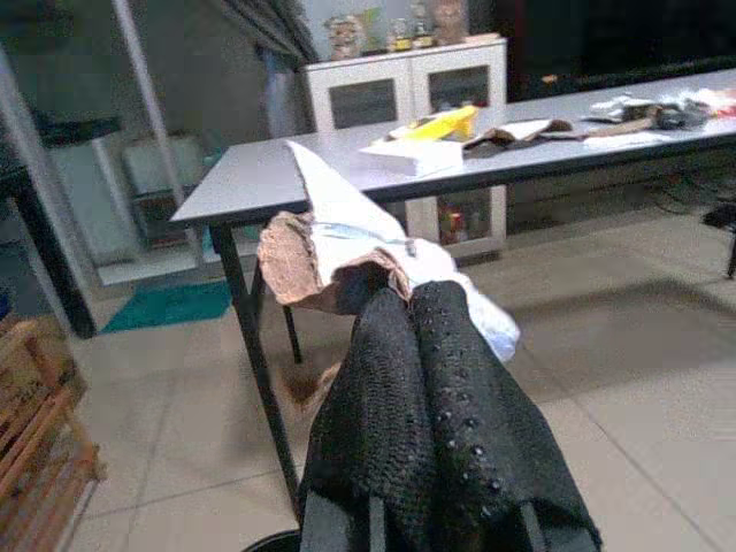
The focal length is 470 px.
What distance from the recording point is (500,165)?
756mm

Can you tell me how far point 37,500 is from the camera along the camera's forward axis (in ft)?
3.625

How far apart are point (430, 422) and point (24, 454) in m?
1.154

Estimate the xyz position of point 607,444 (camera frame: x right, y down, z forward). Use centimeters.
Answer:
(55.2, 40.4, 108.9)

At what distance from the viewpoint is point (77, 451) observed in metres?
1.249

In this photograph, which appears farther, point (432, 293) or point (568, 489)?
point (432, 293)

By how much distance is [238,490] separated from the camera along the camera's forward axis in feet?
3.569

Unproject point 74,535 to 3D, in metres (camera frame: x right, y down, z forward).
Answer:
(-0.663, 0.588, 1.039)

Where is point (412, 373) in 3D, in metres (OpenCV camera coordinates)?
(0.006, 0.014, 0.067)

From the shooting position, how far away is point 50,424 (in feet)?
3.334

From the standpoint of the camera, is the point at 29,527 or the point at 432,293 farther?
the point at 29,527

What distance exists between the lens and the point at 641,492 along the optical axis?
96.8cm

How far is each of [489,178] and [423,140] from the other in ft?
0.506

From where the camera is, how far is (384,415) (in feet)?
0.200

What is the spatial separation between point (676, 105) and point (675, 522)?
0.783 m

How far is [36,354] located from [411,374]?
47.92 inches

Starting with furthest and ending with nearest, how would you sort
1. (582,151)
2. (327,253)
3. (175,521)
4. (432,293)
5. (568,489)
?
1. (175,521)
2. (582,151)
3. (327,253)
4. (432,293)
5. (568,489)

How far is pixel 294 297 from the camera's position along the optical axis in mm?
117

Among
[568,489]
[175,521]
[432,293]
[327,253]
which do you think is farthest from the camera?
[175,521]

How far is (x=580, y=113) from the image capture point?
1056 mm

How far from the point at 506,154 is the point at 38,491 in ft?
4.319

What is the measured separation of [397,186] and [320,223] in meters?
0.607

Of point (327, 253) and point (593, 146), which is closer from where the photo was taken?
point (327, 253)
